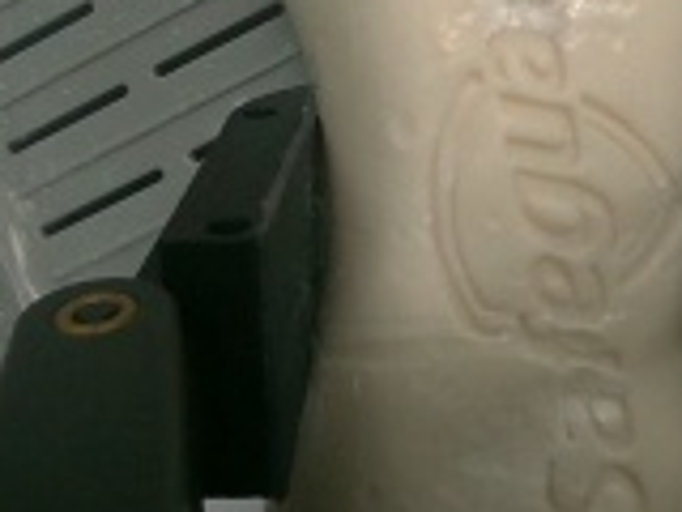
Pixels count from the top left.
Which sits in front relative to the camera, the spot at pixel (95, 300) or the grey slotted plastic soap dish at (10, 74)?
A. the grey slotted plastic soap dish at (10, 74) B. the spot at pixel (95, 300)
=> B
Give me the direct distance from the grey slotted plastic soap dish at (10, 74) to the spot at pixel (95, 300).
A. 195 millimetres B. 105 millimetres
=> B
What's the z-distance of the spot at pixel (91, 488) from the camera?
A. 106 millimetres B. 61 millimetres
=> B
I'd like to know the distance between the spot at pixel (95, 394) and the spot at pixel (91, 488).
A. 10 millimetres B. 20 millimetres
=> A
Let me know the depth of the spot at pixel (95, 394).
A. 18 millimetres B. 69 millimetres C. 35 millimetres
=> B
